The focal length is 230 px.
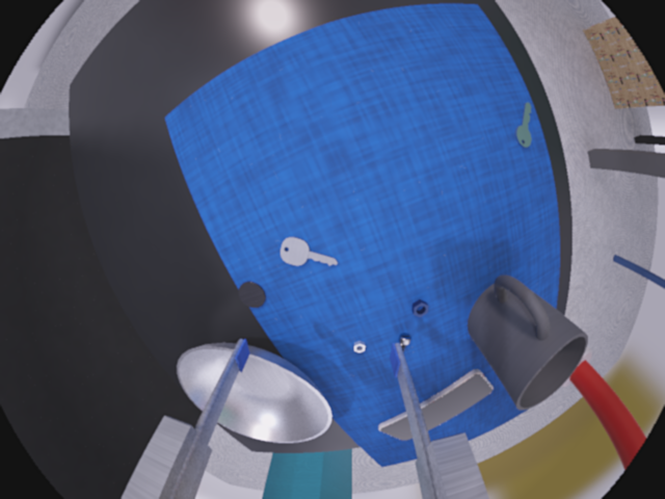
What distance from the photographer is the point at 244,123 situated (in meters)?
0.147

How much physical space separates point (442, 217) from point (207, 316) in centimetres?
23.5

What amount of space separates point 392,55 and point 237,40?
13.1cm

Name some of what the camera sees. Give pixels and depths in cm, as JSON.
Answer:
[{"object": "phone", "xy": [443, 404], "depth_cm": 21.8}, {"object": "bolt", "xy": [404, 340], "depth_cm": 18.3}, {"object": "mug", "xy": [522, 343], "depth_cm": 11.2}, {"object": "bowl", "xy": [258, 394], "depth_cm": 22.7}, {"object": "nut", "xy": [420, 311], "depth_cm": 18.4}, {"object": "key", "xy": [301, 253], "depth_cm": 17.2}]

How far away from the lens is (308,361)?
20.9cm

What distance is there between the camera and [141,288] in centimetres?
19.9

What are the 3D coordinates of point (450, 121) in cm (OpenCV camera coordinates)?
(9.0, -9.8, 13.9)

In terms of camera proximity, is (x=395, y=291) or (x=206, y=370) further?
(x=206, y=370)

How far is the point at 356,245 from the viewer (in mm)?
172

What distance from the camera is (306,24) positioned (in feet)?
0.393

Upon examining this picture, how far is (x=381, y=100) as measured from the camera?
0.139 metres

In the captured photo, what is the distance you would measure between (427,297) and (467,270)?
43 millimetres

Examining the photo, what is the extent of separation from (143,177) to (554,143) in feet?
1.341

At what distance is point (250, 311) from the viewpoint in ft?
0.641

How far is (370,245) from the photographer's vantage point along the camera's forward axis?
0.562 feet

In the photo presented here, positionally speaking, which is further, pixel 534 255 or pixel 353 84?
pixel 534 255

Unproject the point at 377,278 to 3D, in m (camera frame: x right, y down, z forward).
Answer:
(0.036, 0.023, 0.179)

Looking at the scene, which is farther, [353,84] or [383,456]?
[383,456]
